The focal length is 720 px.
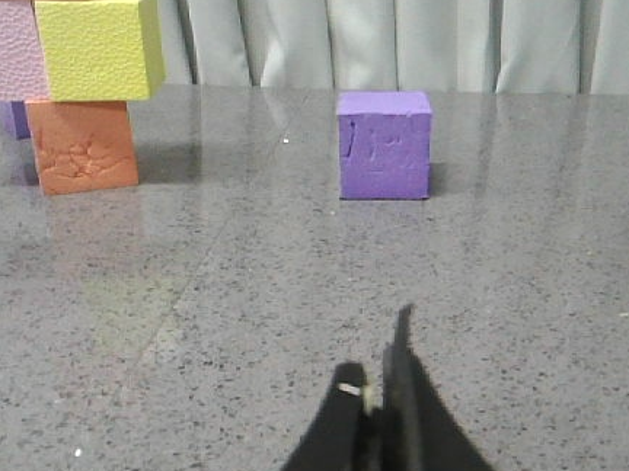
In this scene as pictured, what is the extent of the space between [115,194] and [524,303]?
278 millimetres

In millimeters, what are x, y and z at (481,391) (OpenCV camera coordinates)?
(65, 61, 277)

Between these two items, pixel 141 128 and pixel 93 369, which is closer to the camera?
pixel 93 369

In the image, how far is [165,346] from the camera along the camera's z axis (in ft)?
1.03

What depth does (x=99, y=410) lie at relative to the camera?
0.906 feet

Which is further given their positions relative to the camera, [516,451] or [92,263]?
[92,263]

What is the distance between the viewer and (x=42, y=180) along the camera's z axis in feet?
1.57

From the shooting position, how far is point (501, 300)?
1.117ft

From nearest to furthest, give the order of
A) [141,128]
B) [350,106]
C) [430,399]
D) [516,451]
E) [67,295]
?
1. [430,399]
2. [516,451]
3. [67,295]
4. [350,106]
5. [141,128]

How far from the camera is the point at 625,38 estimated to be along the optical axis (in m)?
0.70

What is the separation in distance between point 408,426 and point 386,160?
37.3cm

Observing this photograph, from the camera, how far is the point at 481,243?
0.40 m

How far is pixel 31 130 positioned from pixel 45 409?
239 mm

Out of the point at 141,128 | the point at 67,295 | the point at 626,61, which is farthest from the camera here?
the point at 626,61

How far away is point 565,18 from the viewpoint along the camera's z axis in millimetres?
698

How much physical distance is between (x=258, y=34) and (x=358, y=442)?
725 millimetres

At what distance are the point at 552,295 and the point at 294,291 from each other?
12.6 cm

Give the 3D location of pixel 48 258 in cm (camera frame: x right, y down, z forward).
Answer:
(-14.1, 1.2, 39.7)

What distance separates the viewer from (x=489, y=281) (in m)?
0.36

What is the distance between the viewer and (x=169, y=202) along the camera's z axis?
1.533ft

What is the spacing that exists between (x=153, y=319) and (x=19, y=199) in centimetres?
19.3

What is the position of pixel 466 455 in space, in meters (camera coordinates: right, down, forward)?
(0.018, 0.026, 0.083)

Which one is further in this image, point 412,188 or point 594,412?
point 412,188
